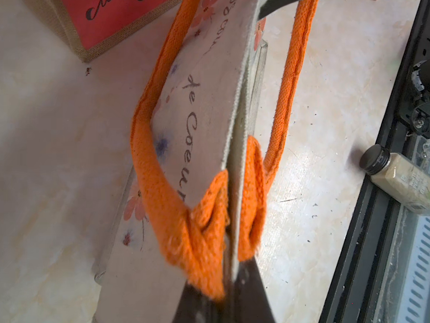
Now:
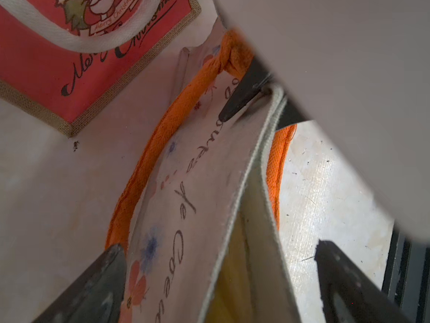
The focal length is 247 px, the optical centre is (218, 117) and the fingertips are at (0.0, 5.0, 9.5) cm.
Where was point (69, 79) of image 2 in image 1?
[94, 4]
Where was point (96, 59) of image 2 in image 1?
out of view
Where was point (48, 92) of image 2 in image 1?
[77, 8]
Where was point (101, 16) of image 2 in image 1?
out of view
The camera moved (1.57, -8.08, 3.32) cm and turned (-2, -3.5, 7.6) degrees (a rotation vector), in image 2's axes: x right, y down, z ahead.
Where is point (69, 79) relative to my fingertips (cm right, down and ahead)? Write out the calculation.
Match in image 1: (94, 4)
Lens distortion: small, but non-square pixels can throw off triangulation
Depth by eye ≈ 26.9 cm
Right of the camera ≈ -16.2 cm
Down from the camera ≈ -3.9 cm
From the fingertips = (right, down, depth) - fingertips = (-16.2, -3.9, 26.9) - (0.0, 5.0, 9.5) = (-16.2, -8.9, 17.4) cm
Would the fingertips close on that exact spot? no
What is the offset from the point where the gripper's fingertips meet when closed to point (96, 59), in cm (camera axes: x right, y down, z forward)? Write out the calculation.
Match in image 1: out of view, so can't triangulate
Depth by eye ≈ 29.1 cm
Right of the camera ≈ -14.3 cm
Down from the camera ≈ -6.4 cm
From the fingertips = (right, down, depth) - fingertips = (-14.3, -6.4, 29.1) - (0.0, 5.0, 9.5) = (-14.3, -11.4, 19.6) cm
Would the fingertips close on that exact spot? no
